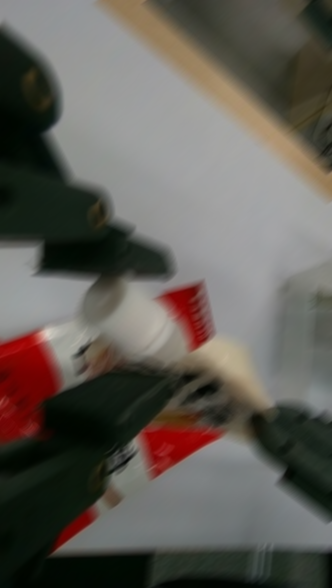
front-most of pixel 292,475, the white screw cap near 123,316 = The white screw cap near 123,316.
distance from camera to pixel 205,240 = 34.5 centimeters.
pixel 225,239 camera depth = 36.2 centimeters.
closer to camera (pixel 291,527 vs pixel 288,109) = Pixel 291,527.
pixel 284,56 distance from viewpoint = 161.4 centimeters.
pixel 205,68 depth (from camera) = 41.9 centimeters.
